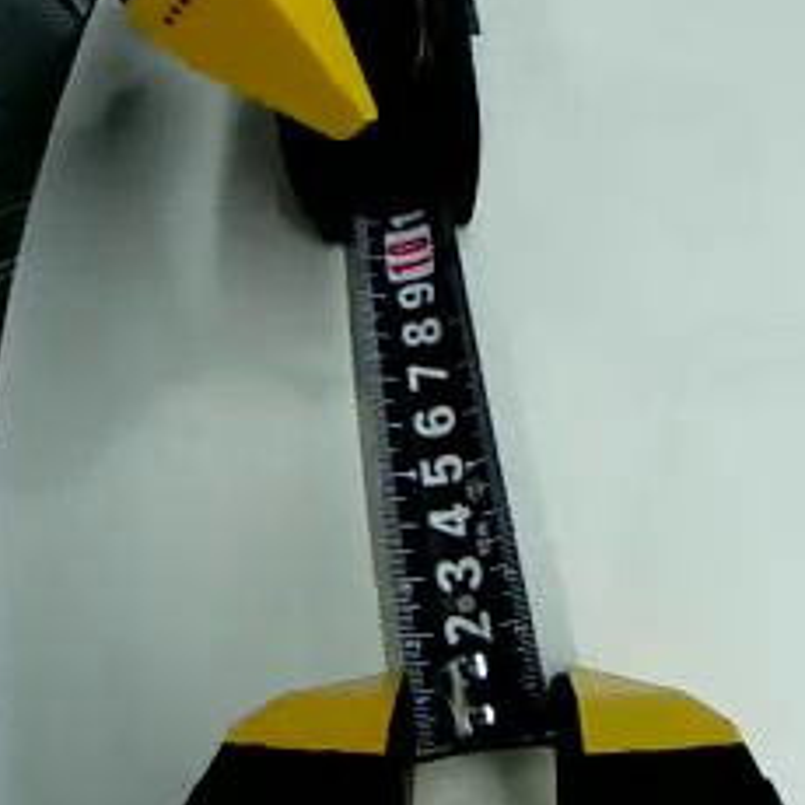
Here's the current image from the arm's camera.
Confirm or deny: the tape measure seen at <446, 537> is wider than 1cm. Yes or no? yes
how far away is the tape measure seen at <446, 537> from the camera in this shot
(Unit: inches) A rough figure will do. about 5in
